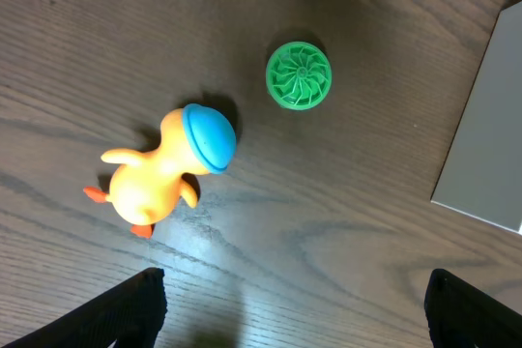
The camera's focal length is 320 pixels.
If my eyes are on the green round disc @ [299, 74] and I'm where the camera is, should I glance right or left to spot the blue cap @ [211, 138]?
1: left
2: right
1

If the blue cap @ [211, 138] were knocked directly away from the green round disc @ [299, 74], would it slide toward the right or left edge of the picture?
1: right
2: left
2

